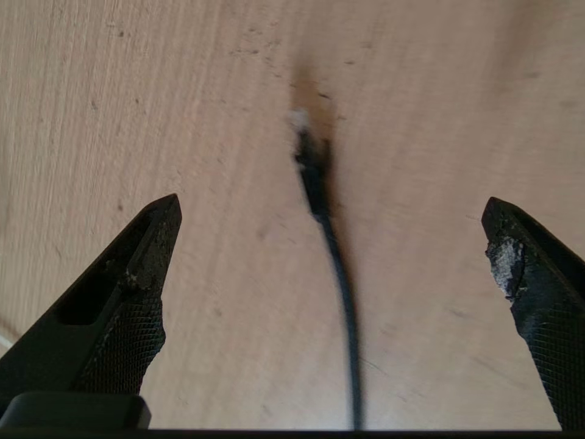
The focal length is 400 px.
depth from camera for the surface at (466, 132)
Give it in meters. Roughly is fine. ~0.16 m.
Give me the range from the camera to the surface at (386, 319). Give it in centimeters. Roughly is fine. ~19 cm.
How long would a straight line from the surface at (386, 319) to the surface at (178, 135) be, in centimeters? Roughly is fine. ~13 cm.
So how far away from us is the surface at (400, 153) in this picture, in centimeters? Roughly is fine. ~17 cm.
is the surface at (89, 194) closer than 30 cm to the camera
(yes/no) Yes.
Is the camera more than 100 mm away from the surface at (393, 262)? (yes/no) Yes.
